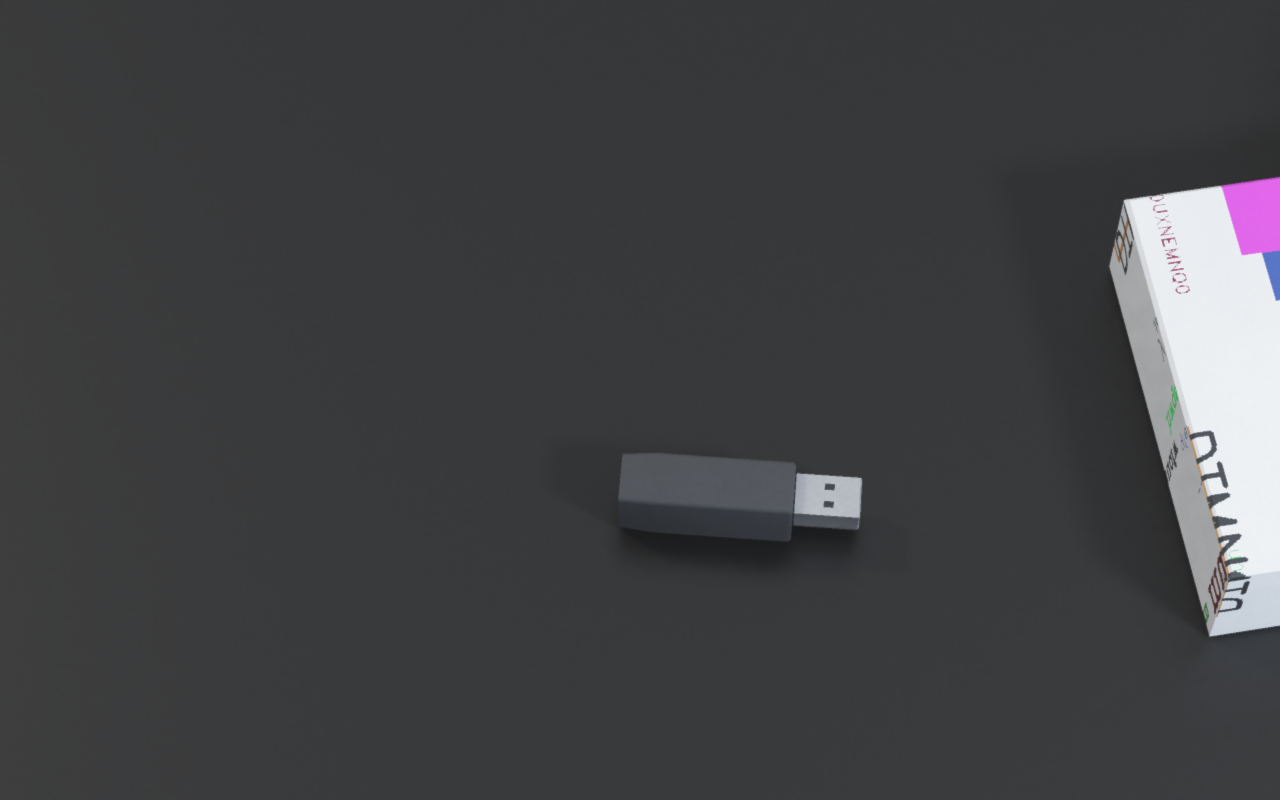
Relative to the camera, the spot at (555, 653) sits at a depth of 63.3 cm.
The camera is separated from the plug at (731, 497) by 63.4 cm.
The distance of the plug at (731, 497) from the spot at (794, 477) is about 1.2 cm.
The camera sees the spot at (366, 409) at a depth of 65.7 cm.
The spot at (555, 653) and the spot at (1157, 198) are 13.7 cm apart.
